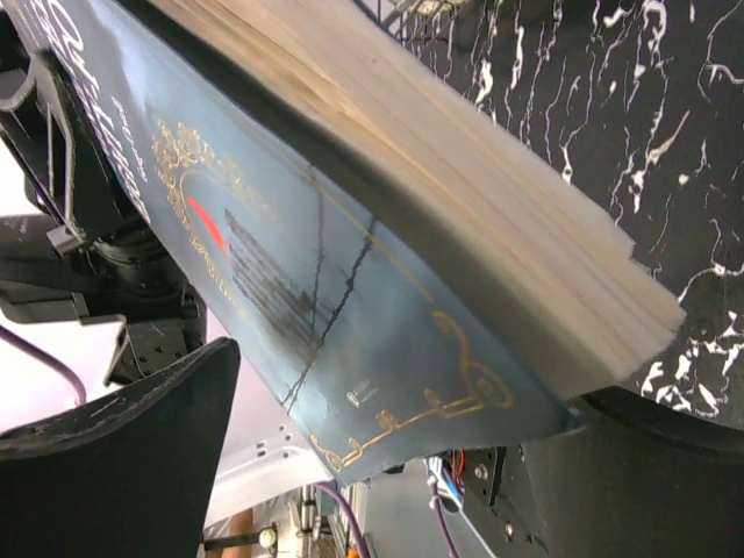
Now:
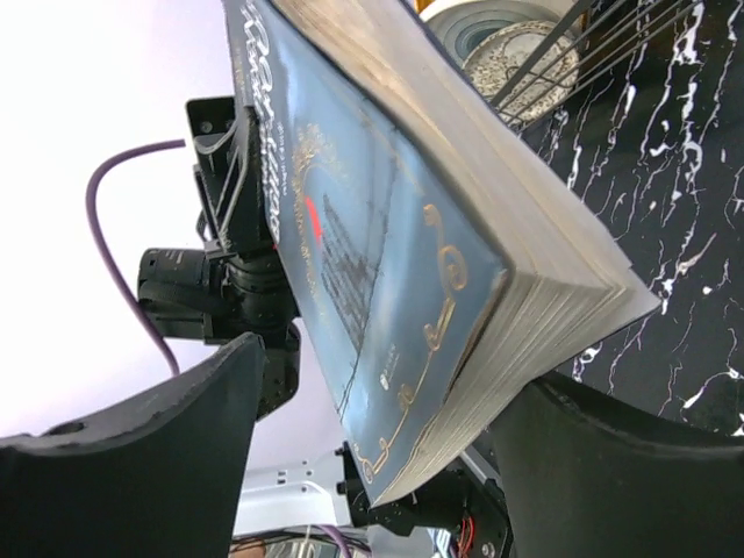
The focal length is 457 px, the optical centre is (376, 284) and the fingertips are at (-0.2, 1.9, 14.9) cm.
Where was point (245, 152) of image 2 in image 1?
[63, 116]
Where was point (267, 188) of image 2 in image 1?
[113, 162]
